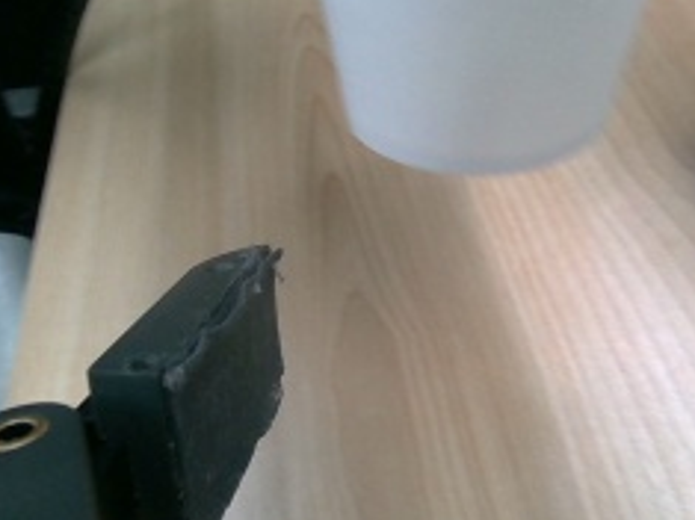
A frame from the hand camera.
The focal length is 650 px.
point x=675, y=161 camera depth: 218 mm
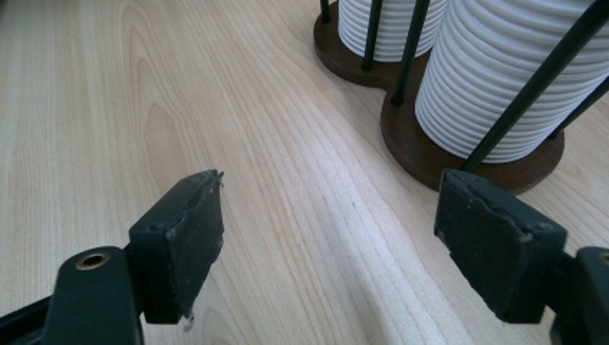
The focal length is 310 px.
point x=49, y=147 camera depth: 222 mm
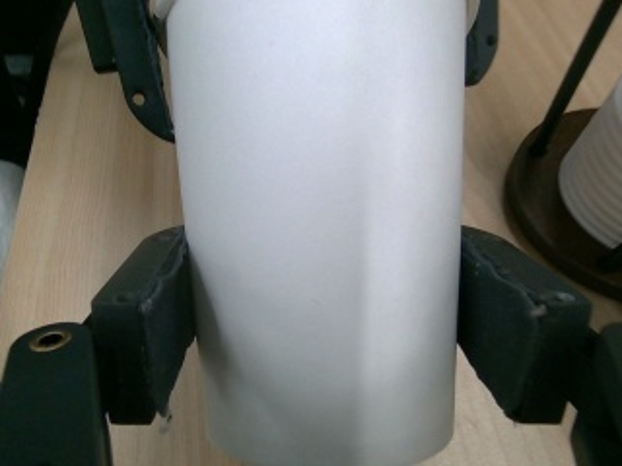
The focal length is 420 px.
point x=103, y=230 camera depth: 215 mm
